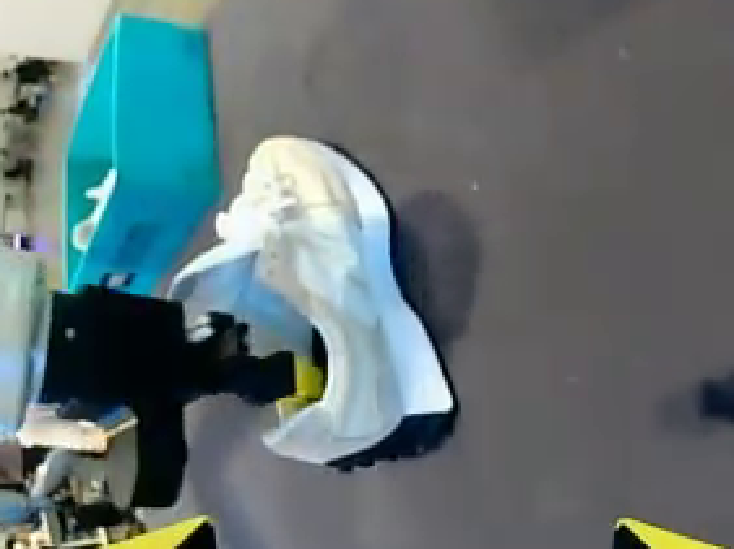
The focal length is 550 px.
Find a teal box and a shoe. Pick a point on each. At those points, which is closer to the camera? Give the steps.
Teal box: pixel (147, 131), depth ≈ 57.0 cm
Shoe: pixel (308, 222), depth ≈ 38.3 cm
Depths: 38.3 < 57.0
Answer: shoe
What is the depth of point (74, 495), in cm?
336.0
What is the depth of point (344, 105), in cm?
44.9
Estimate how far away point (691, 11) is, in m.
0.239
